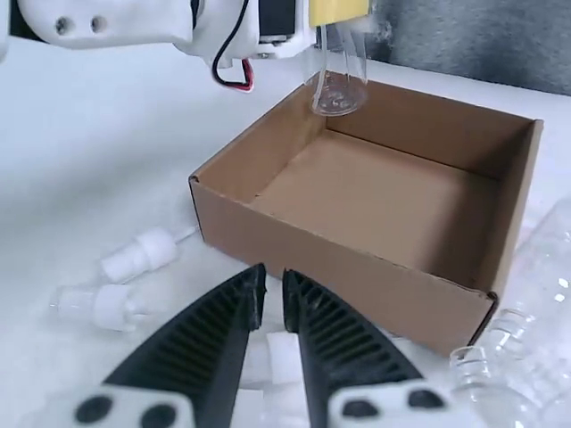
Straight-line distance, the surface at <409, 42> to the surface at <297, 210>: 10.4 inches.
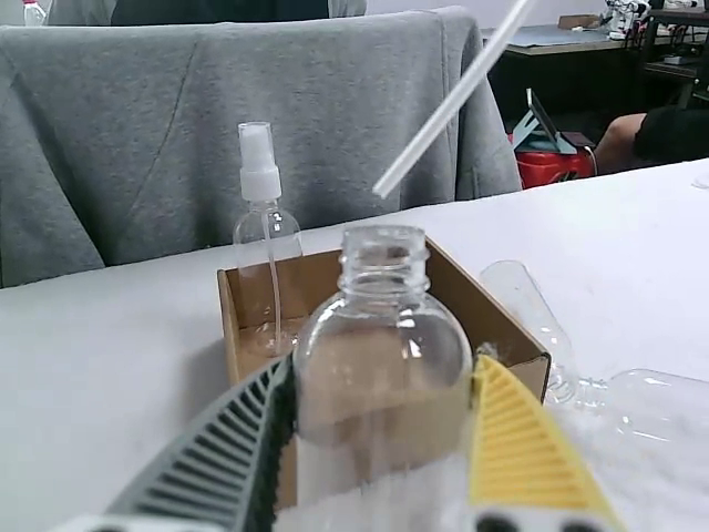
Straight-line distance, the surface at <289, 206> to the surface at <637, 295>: 12.9 inches.
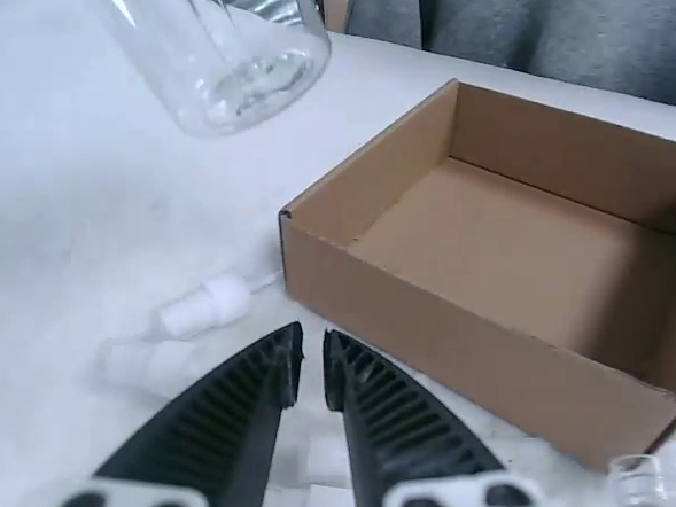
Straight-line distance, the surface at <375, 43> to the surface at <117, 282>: 12.8 inches.
